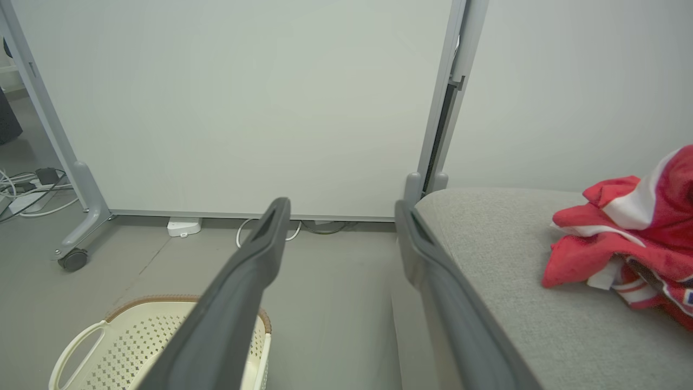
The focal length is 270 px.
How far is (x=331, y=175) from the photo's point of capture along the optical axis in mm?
742

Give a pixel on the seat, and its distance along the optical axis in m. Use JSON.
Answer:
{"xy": [514, 244], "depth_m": 0.329}

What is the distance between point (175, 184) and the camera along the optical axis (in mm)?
752

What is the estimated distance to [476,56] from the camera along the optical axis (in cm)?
58.2

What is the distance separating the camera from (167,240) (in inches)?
31.74

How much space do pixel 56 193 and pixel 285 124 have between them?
1.045 metres

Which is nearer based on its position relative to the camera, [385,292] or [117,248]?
[385,292]

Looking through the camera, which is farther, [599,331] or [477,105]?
[477,105]

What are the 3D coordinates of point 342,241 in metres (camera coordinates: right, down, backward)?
(-0.007, 0.153, -0.845)

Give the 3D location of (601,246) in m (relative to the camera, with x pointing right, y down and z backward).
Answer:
(0.232, 0.048, -0.230)

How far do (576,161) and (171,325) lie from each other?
1065mm

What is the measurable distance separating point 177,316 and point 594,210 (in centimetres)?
65.7

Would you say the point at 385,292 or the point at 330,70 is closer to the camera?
the point at 330,70

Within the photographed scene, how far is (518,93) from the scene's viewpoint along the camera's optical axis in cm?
62.4

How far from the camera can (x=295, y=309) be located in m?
0.634

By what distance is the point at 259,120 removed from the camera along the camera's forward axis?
65.7cm

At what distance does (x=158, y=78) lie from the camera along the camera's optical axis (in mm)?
600

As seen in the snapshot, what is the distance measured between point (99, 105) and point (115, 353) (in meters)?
0.568
